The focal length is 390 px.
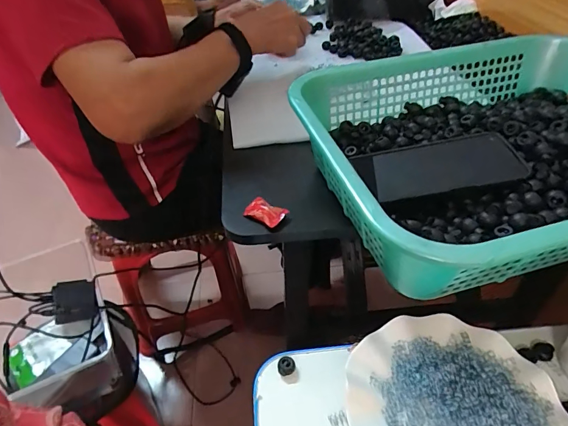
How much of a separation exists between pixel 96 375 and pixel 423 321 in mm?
589

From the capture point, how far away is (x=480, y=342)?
1.302ft

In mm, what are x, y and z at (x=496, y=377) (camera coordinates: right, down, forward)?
(193, 150, 361)

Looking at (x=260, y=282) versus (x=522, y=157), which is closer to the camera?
(x=522, y=157)

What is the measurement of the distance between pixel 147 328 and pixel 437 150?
0.906 meters

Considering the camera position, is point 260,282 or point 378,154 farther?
point 260,282

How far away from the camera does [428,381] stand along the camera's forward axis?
367 millimetres

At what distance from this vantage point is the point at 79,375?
676 mm

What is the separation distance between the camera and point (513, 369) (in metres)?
0.379

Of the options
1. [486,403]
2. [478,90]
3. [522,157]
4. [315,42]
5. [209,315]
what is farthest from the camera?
[209,315]

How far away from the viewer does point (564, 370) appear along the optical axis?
39.4 centimetres

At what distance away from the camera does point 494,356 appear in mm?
385

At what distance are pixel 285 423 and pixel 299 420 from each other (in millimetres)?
13

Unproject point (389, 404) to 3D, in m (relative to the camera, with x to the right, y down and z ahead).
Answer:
(0.098, 0.179, 0.366)

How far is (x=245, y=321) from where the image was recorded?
1125 millimetres

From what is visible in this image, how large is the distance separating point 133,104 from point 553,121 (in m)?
0.457

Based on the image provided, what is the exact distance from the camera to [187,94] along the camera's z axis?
49.0 cm

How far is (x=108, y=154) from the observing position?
0.622m

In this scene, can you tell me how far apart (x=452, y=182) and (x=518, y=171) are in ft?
0.207

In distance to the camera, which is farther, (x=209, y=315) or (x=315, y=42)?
(x=209, y=315)

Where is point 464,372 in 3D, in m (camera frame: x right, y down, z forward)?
(0.167, 0.148, 0.366)

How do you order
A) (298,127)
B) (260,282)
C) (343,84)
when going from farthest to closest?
(260,282) → (298,127) → (343,84)

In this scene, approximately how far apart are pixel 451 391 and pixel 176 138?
589 millimetres
